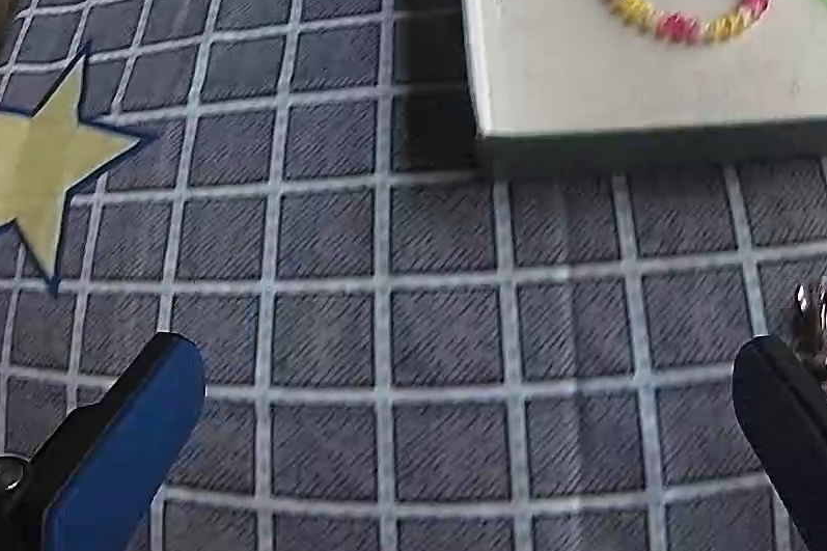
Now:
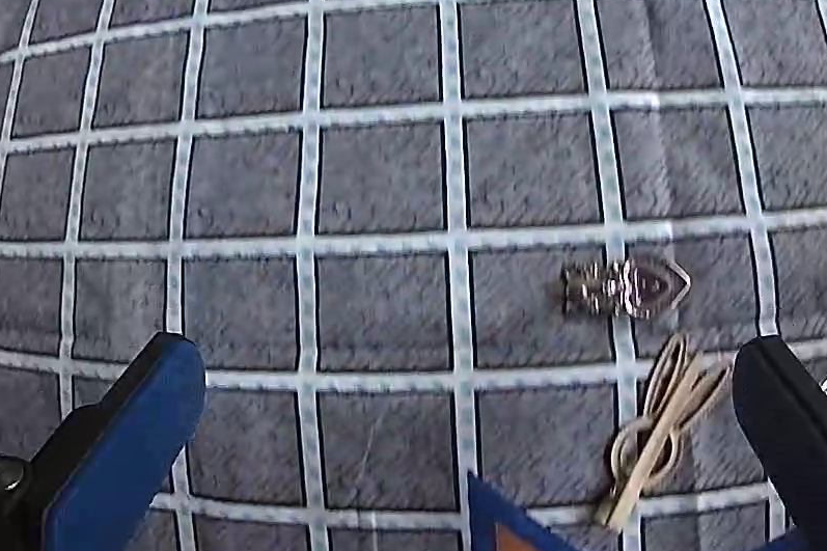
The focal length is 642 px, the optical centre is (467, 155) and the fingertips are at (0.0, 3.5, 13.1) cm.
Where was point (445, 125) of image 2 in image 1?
[381, 524]
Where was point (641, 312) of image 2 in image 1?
out of view
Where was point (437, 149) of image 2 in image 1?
[374, 545]
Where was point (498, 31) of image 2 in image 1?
[431, 435]
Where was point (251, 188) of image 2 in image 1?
out of view
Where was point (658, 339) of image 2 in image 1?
out of view
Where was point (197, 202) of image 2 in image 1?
out of view
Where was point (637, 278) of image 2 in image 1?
out of view
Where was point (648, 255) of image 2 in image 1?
out of view
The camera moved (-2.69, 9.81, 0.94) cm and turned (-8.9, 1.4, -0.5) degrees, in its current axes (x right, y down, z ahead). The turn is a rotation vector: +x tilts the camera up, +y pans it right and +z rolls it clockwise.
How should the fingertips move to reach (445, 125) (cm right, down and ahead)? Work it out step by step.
Match in image 1: (381, 524)
Lens distortion: too large to triangulate
Depth: about 18.7 cm
Right of the camera = (x - centre x) * depth / focal length = (445 - 467) * 18.7 / 642 = -0.6 cm
Down from the camera = (y - centre y) * depth / focal length = (125 - 155) * 18.7 / 642 = -0.9 cm
From the fingertips = (right, down, depth) - fingertips = (-0.6, -0.9, 18.7) - (0.0, 3.5, 13.1) = (-0.6, -4.4, 5.6) cm
Between the fingers? no
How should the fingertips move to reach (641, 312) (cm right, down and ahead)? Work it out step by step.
Match in image 1: out of view, so can't triangulate
Depth: about 16.4 cm
Right of the camera: about 4.7 cm
Down from the camera: about 4.2 cm
From the fingertips = (right, down, depth) - fingertips = (4.7, 4.2, 16.4) - (0.0, 3.5, 13.1) = (4.7, 0.7, 3.3) cm
Between the fingers? no
